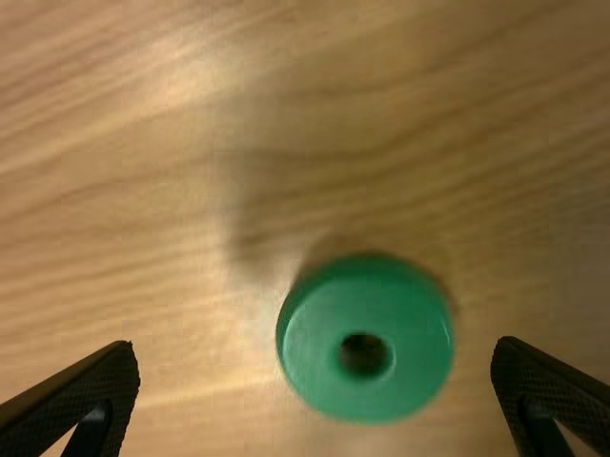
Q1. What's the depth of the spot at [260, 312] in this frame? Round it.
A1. 14 cm

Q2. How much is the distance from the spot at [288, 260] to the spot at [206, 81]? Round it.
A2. 7 cm

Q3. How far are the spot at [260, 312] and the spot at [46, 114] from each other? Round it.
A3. 10 cm

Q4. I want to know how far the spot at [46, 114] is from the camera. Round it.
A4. 13 cm

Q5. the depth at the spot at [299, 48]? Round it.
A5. 11 cm

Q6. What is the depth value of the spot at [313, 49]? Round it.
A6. 11 cm

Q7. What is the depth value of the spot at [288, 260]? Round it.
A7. 13 cm

